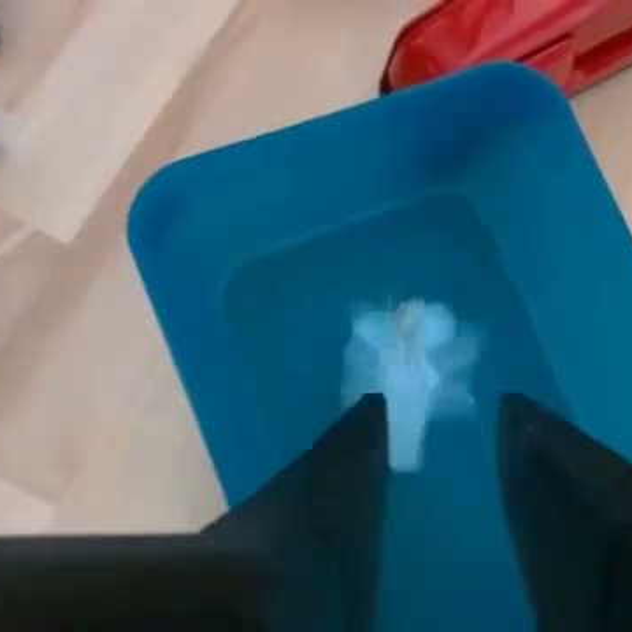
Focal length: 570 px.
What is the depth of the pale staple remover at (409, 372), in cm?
20.8
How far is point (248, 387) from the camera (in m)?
0.200
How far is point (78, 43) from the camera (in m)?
0.220
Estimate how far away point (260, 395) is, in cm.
20.0
